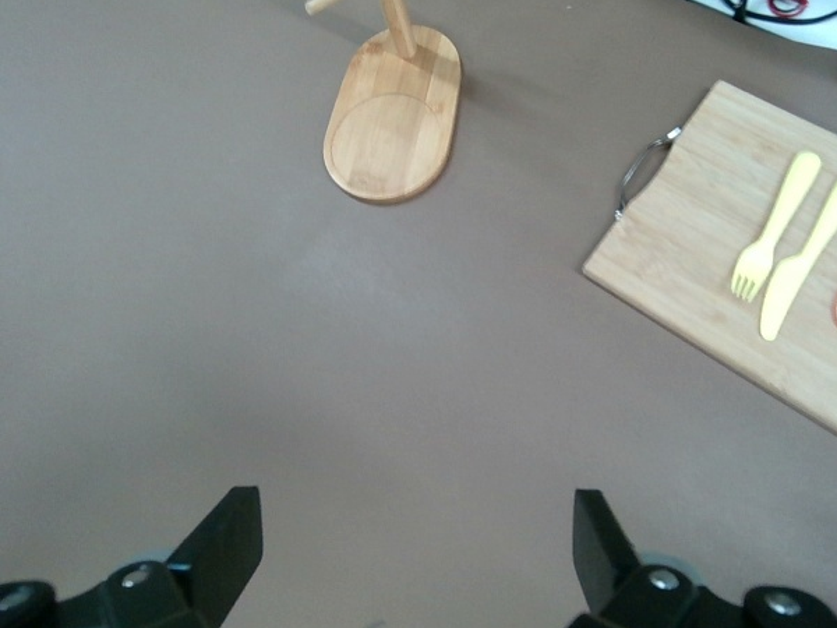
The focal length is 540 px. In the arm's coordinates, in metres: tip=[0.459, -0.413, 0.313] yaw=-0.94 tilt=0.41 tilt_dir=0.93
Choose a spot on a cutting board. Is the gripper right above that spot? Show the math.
Cutting board: at (667, 257)
Spot straight below the gripper: (490, 497)
Gap right in the picture ≈ 0.169 m
Gap up in the picture ≈ 0.203 m
Picture right, in the arm's axes = (cos(yaw), sin(yaw)) = (cos(-0.94), sin(-0.94)) = (0.590, -0.808)
Picture up, in the arm's axes = (-sin(yaw), cos(yaw)) = (0.808, 0.590)
Move = gap right × picture right + gap up × picture up = 0.169 × (0.590, -0.808) + 0.203 × (0.808, 0.590) = (0.264, -0.017) m
Goal = tip + move = (0.459, -0.413) + (0.264, -0.017) = (0.723, -0.430) m
Length of the move = √(0.264² + (-0.017)²) = 0.265 m
Lined up (within 0.02 m)? 0.265 ≥ 0.02, so no
